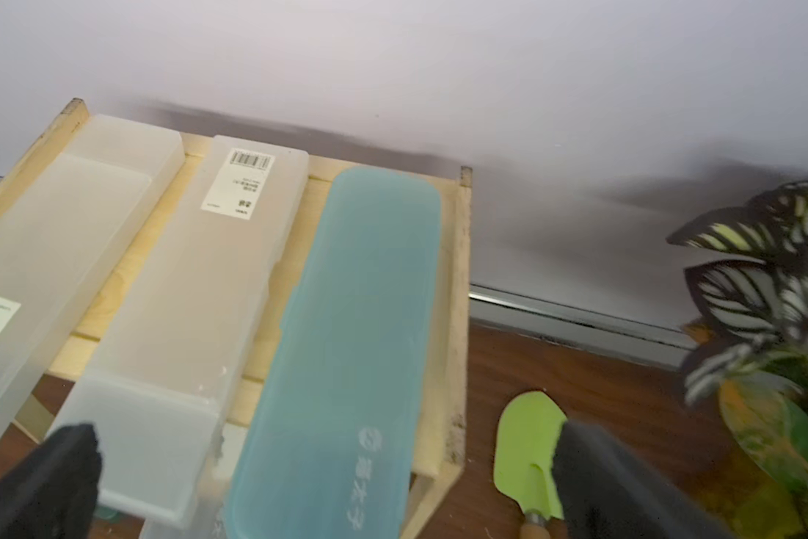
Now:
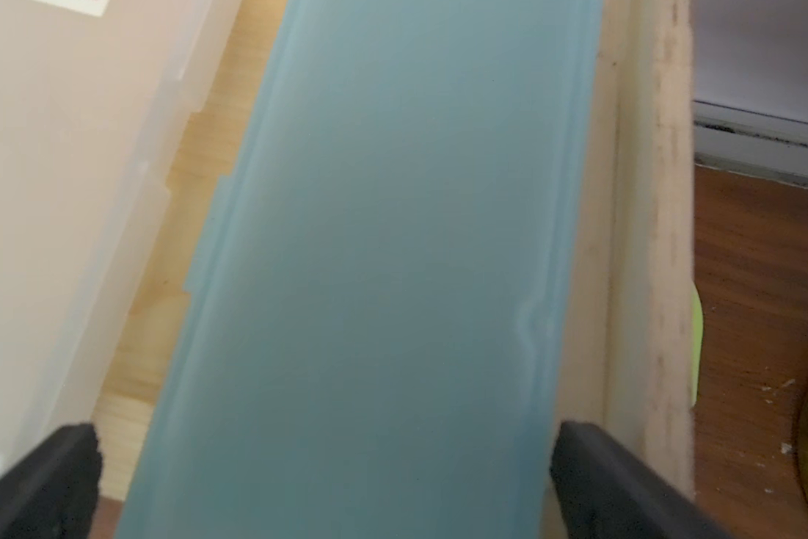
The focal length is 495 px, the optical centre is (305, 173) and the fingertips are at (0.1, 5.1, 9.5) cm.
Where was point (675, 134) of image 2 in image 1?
[462, 281]
